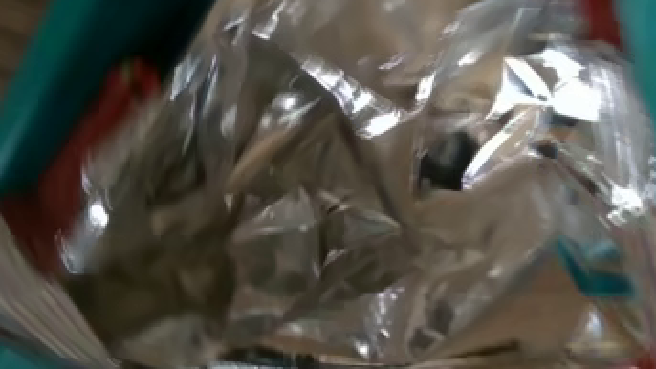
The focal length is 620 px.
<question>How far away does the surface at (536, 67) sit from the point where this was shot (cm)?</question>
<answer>About 9.6 centimeters</answer>
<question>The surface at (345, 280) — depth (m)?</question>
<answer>About 0.093 meters</answer>
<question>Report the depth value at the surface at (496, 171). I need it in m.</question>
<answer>About 0.096 meters</answer>
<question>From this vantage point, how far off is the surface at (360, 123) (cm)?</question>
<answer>About 9.2 centimeters</answer>
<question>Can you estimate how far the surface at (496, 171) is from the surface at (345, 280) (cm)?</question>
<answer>About 2.9 centimeters</answer>
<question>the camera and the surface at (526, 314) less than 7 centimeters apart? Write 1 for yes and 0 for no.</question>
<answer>0</answer>
